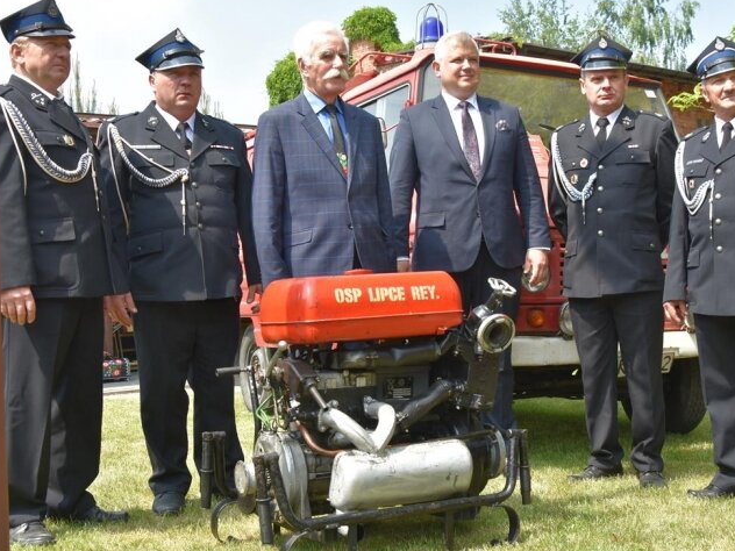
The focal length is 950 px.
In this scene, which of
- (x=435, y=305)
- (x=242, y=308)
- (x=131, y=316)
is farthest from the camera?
(x=242, y=308)

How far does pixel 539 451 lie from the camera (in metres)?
5.62

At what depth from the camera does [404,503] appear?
11.0 feet

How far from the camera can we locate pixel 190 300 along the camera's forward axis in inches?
165

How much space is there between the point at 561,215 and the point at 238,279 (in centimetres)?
172

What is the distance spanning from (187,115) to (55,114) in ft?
2.19

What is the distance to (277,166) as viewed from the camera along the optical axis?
12.8ft

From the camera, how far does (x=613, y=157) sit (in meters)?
4.66

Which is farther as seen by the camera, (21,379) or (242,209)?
(242,209)

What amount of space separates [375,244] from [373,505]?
116cm

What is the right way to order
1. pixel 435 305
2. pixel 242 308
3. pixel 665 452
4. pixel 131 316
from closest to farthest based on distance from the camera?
pixel 435 305 < pixel 131 316 < pixel 665 452 < pixel 242 308

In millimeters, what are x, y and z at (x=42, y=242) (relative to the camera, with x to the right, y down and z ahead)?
(-1271, -130, 3750)

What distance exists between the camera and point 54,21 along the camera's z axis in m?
3.87

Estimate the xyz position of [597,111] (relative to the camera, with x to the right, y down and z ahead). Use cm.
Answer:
(116, -83, 481)

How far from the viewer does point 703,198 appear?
423 cm

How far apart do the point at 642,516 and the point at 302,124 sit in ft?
6.93

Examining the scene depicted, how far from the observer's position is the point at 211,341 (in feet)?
14.4

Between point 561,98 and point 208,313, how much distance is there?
2.82 meters

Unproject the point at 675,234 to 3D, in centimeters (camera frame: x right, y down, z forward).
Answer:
(142, -19, 439)

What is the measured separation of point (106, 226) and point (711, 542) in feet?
8.77

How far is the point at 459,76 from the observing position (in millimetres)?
4421

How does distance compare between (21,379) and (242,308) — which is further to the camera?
(242,308)

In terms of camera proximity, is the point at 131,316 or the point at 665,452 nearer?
the point at 131,316
